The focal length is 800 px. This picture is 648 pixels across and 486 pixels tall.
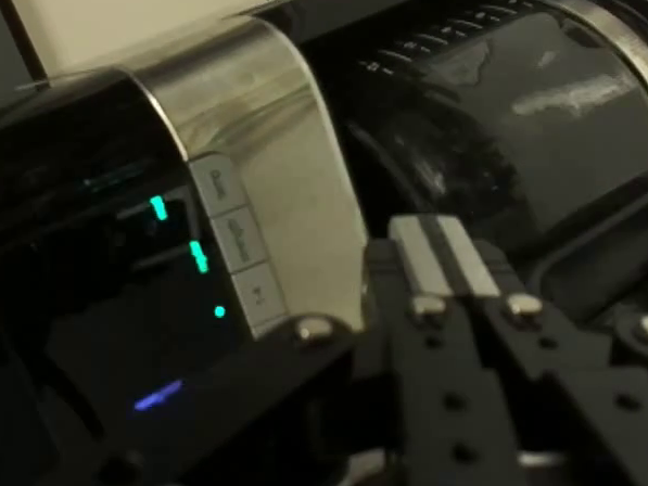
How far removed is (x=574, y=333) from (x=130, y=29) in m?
0.527

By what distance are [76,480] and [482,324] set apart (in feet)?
0.227

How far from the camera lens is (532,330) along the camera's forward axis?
0.127 m

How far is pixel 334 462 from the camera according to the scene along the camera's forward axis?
4.99 inches

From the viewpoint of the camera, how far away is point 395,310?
13.5 centimetres

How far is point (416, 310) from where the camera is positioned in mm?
130

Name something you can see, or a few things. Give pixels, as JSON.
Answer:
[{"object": "coffee maker", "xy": [282, 154]}]

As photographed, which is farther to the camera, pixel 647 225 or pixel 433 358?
pixel 647 225

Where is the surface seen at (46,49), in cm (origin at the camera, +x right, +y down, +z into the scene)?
(-20.2, -14.1, 56.3)

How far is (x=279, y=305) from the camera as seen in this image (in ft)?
0.659

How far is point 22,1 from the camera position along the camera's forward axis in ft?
1.821

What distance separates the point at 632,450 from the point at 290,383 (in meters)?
0.043

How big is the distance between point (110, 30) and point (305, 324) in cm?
51.6

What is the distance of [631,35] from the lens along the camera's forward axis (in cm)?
28.8

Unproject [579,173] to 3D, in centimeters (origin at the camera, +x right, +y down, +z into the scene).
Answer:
(8.2, -2.3, 26.2)

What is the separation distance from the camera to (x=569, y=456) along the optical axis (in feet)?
0.345

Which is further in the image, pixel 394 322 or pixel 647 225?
pixel 647 225
